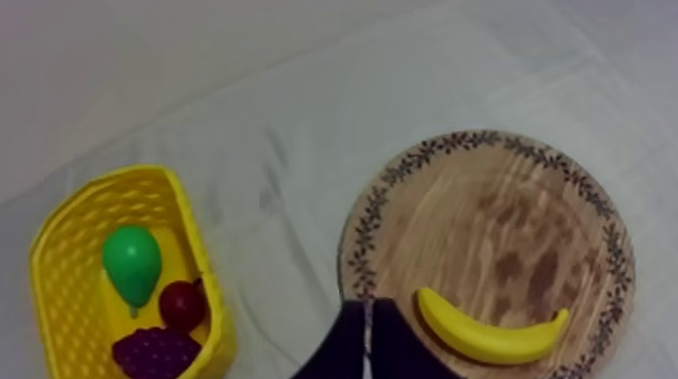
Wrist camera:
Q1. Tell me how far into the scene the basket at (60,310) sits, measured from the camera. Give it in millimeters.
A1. The depth is 376 mm.

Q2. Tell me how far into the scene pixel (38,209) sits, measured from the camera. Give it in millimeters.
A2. The depth is 556 mm.

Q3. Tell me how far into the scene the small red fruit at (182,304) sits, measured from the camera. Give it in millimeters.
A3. The depth is 403 mm.

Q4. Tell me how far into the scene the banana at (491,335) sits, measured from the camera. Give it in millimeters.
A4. The depth is 379 mm.

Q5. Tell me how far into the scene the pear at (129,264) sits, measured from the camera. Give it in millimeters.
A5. The depth is 429 mm.

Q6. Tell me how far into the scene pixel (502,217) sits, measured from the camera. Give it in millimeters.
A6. The depth is 450 mm.

